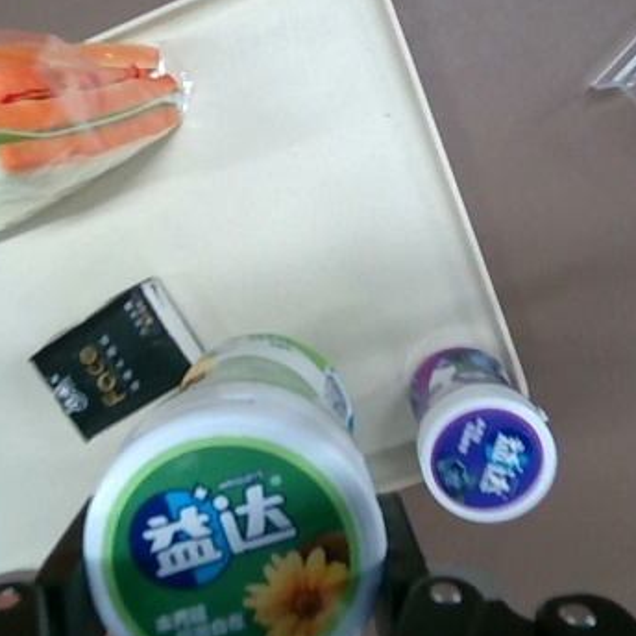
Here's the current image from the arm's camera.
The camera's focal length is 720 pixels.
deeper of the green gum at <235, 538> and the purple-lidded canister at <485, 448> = The purple-lidded canister
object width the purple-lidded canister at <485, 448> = 5.2cm
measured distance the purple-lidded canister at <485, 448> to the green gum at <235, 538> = 18.3cm
